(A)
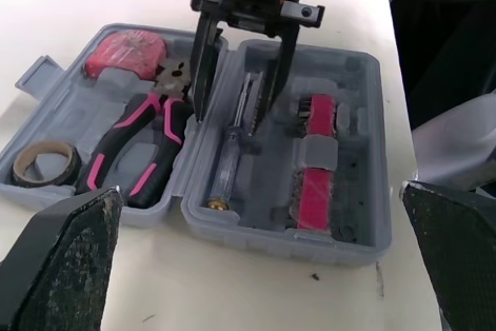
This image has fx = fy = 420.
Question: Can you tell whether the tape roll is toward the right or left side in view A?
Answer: Left.

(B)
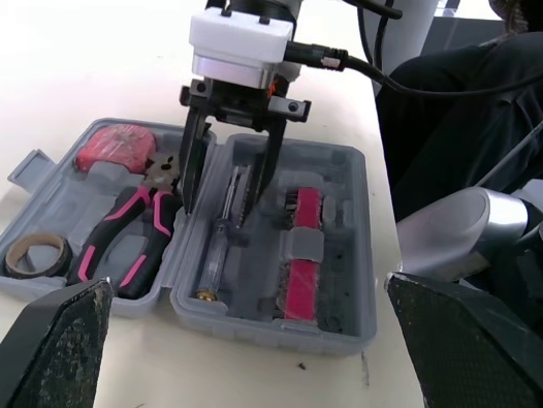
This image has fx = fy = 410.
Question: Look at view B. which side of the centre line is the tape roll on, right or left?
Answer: Left.

